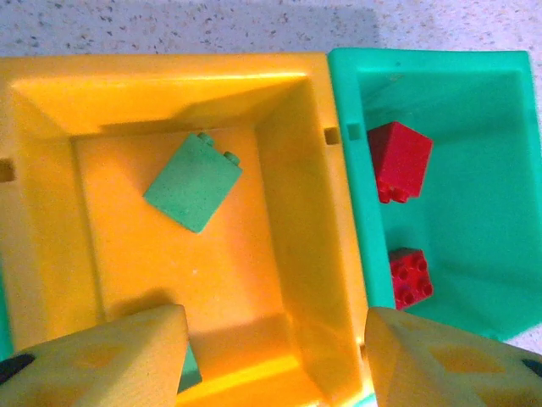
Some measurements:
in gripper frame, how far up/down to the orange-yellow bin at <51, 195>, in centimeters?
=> up: 2.1
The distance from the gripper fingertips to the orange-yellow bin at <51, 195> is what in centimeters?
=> 9.4
